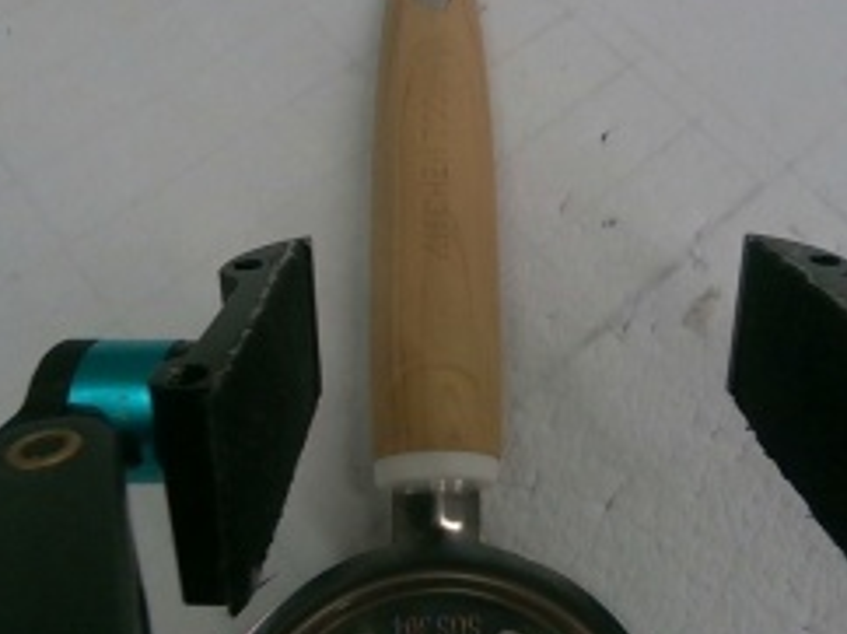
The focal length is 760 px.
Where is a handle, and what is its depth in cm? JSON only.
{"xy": [435, 194], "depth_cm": 13.6}
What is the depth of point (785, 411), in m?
0.091
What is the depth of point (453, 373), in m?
0.122
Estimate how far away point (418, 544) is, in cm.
11.5
